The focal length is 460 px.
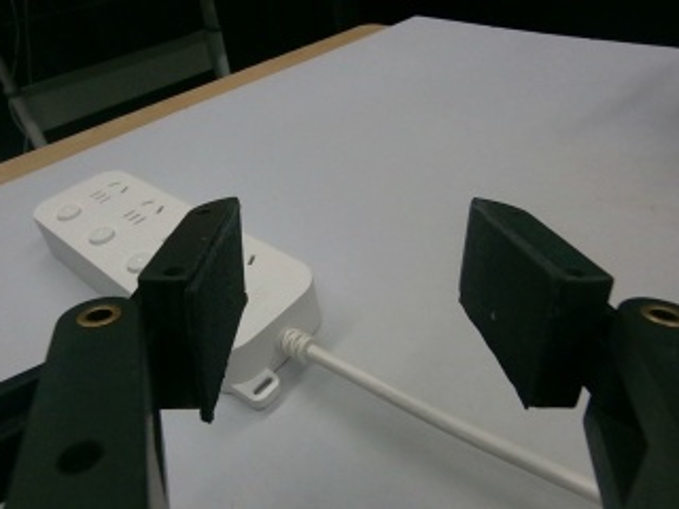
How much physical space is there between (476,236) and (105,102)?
6.186 feet

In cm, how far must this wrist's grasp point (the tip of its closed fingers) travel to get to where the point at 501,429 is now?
13.3

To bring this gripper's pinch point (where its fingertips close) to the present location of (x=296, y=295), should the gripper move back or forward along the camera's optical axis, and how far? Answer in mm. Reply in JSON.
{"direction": "forward", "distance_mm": 110}

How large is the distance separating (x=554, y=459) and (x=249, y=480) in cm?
12.1

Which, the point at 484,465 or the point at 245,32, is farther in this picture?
the point at 245,32

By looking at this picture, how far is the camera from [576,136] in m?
0.378

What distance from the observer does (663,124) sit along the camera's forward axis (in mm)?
382

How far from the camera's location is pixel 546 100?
0.436 meters

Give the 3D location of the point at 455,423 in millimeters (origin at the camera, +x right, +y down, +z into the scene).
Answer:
(44, 64, 176)

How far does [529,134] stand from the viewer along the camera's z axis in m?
0.386

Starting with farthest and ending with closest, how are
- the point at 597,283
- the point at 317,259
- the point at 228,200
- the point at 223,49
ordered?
the point at 223,49
the point at 317,259
the point at 228,200
the point at 597,283

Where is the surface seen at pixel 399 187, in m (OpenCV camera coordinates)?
(0.044, -0.049, 0.340)

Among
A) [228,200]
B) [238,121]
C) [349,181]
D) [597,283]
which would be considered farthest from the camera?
[238,121]

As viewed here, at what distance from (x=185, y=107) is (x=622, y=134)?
0.451 meters

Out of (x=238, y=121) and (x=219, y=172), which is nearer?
(x=219, y=172)

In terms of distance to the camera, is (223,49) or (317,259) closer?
(317,259)

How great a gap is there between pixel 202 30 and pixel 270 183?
1824 millimetres

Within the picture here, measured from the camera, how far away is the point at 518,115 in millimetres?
415

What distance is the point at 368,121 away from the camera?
430 mm

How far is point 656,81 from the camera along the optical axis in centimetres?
44.8

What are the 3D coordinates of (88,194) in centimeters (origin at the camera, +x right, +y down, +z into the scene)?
(-17.2, -4.1, 30.7)

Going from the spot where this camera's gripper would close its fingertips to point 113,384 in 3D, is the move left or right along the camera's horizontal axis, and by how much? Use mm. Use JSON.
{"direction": "left", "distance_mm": 31}

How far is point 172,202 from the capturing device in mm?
291

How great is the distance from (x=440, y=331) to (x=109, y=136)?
1.395 ft

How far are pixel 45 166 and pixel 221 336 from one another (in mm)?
452

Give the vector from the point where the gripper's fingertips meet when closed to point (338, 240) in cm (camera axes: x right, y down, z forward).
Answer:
(-0.2, -0.4, 19.0)

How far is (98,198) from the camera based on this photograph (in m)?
0.302
